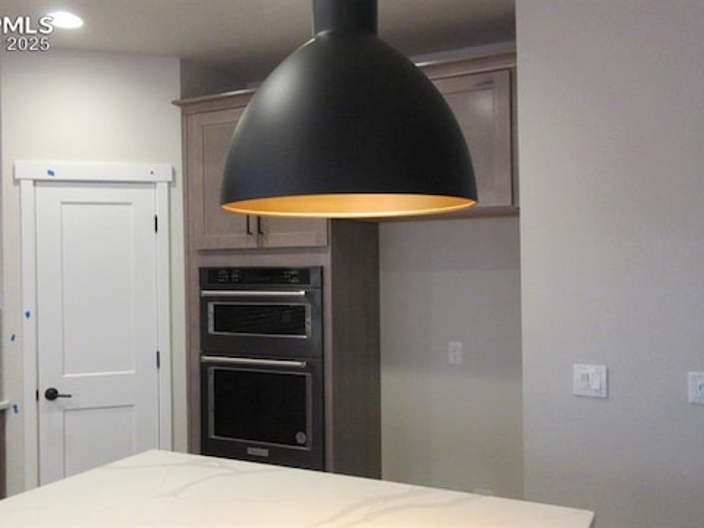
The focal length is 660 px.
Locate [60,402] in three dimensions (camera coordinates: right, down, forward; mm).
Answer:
(-1394, 663, 3154)

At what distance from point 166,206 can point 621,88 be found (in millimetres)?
2146

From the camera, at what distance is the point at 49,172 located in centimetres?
314

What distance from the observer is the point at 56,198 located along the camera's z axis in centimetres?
317

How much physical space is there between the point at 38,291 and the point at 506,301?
2.23 meters

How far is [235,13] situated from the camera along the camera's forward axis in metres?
2.81

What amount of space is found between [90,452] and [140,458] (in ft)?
4.25

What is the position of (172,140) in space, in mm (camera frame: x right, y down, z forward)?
(-909, -627, 3346)

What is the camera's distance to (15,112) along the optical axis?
3140 mm

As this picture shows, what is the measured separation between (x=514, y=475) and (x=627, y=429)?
1053 mm

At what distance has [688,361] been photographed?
2.16 m

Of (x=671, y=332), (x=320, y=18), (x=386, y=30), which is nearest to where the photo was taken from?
(x=320, y=18)

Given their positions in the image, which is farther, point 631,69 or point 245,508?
point 631,69

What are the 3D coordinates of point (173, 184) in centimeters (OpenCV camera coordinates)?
(-90, -40, 334)

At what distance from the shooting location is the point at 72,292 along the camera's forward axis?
319 cm

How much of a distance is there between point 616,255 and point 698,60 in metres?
0.67

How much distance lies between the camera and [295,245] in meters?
3.06

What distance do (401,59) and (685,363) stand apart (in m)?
1.45

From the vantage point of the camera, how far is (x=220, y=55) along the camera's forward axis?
3.38 m

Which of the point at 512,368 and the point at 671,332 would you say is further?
the point at 512,368

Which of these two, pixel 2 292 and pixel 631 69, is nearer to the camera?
pixel 631 69

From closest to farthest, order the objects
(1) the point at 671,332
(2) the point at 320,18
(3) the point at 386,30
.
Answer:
(2) the point at 320,18, (1) the point at 671,332, (3) the point at 386,30

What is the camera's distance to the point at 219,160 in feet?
10.7
